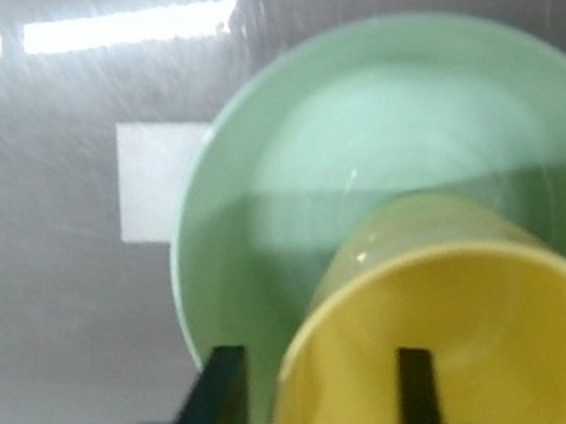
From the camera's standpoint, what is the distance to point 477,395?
0.215 m

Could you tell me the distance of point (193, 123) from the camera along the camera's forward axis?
0.769 ft

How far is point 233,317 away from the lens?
8.62 inches

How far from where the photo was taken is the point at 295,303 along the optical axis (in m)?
0.241

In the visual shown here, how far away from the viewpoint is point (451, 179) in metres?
0.230

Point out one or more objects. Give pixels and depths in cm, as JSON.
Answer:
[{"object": "white sticker", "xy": [151, 183], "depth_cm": 24.0}, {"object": "cup", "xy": [501, 343], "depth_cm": 22.3}, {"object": "bowl", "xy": [401, 143], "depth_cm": 22.8}]

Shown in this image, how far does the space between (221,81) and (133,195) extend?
4.4cm

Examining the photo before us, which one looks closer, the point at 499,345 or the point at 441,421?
the point at 441,421

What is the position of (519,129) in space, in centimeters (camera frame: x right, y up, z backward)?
(6.9, 2.4, -22.0)

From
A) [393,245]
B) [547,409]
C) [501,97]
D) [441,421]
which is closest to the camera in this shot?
[441,421]

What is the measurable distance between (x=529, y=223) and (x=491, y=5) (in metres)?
0.066

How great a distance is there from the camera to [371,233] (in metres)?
0.197

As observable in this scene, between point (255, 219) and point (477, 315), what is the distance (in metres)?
0.072

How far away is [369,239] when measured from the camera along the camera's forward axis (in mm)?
189

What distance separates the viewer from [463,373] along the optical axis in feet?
0.741

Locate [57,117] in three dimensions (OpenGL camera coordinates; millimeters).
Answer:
(-67, 29, -238)

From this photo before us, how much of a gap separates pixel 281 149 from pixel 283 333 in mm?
54

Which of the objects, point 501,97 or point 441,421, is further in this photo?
point 501,97
